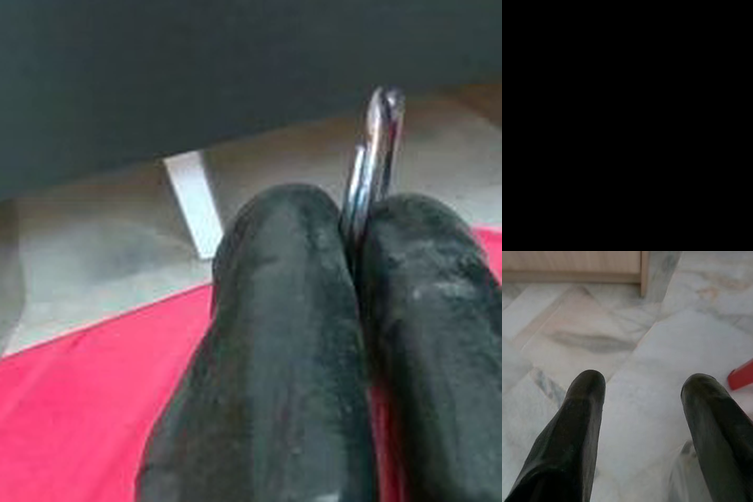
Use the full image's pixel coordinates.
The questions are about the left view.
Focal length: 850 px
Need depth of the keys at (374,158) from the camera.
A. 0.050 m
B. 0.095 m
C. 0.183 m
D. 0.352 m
B

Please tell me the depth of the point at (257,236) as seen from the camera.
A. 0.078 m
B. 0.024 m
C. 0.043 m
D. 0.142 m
A

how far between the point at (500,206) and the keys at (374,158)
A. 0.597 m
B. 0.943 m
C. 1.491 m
B

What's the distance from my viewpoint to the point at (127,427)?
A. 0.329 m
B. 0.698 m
A

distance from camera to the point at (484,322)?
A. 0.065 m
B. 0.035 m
A

